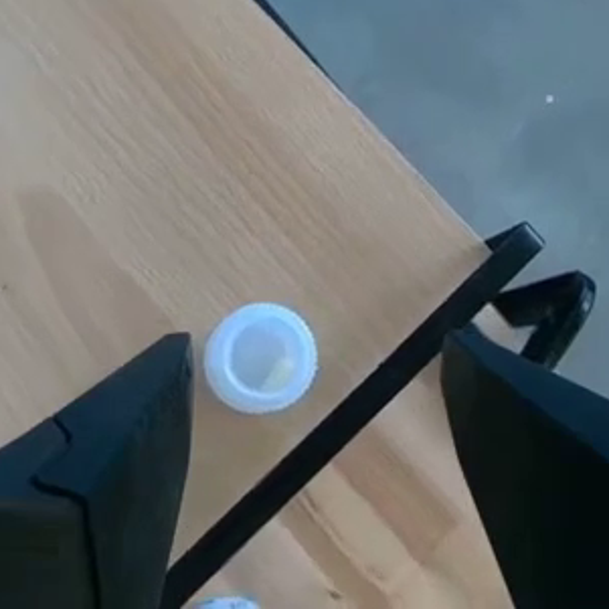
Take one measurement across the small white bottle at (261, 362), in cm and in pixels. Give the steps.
True size ≈ 3.2 cm
Opposite edges: (261, 302), (261, 413)
Size in pixels = 413 - 302 = 111 px
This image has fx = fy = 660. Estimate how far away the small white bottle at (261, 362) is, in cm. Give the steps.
Distance = focal length × true size / size in pixels = 660 × 3.2 / 111 = 19.0 cm
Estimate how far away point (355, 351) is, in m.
0.25
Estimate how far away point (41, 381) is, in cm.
23.8
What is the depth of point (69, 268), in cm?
24.9
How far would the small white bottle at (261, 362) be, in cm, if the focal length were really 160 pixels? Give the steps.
Distance = focal length × true size / size in pixels = 160 × 3.2 / 111 = 4.6 cm
